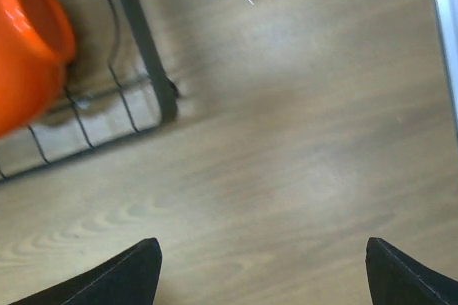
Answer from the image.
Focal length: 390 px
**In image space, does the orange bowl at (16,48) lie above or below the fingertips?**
In the photo, the orange bowl at (16,48) is above the fingertips.

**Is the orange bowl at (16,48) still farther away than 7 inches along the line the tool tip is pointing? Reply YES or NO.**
NO

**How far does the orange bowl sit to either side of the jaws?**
Probably 5.1 inches to the left.

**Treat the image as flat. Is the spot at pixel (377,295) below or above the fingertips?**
In the image, the spot at pixel (377,295) is below the fingertips.

